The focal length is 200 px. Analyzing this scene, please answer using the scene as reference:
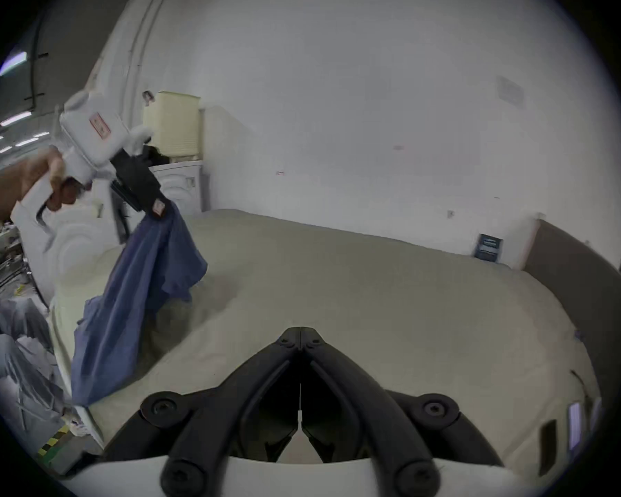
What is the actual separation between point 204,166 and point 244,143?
44.3 cm

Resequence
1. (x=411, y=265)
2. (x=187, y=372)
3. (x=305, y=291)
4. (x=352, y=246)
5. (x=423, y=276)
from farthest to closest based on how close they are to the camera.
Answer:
(x=352, y=246)
(x=411, y=265)
(x=423, y=276)
(x=305, y=291)
(x=187, y=372)

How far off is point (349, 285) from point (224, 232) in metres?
0.638

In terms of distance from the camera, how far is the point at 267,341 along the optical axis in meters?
0.357

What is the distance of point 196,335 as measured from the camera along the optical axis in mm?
339

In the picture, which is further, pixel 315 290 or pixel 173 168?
pixel 173 168

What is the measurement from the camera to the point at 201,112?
1124 mm

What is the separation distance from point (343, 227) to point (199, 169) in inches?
41.42

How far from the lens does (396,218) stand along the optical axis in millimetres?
967

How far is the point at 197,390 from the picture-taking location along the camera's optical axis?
236 millimetres

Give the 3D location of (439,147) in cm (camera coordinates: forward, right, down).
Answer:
(75.0, 64.3, -49.3)

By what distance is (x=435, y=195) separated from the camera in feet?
2.787

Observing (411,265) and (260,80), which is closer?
(411,265)

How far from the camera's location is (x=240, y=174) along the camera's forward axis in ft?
3.948

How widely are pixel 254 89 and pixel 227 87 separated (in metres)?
0.266

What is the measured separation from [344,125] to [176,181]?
1043mm

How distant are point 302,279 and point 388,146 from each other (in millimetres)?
776

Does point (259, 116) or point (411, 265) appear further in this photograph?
point (259, 116)

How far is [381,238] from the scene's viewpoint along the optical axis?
979 mm

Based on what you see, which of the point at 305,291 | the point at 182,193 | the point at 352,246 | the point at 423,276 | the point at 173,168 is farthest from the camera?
the point at 182,193

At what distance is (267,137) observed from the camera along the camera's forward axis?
1.041 m

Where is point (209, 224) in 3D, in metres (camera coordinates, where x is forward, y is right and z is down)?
(0.955, -0.540, -0.127)

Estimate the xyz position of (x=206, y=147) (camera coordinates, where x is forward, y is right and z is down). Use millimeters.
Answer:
(1219, -782, -767)
